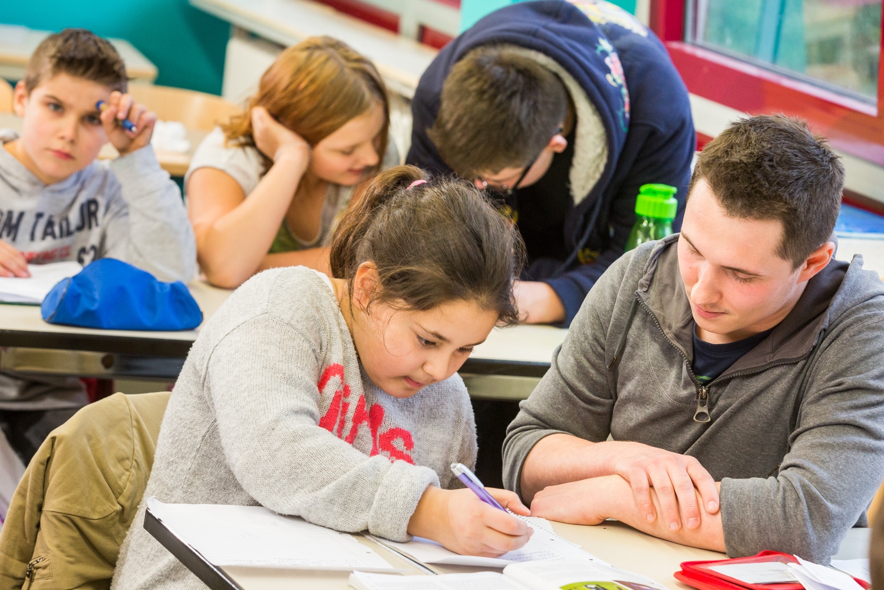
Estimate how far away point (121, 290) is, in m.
2.898
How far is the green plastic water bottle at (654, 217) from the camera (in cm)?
303.9
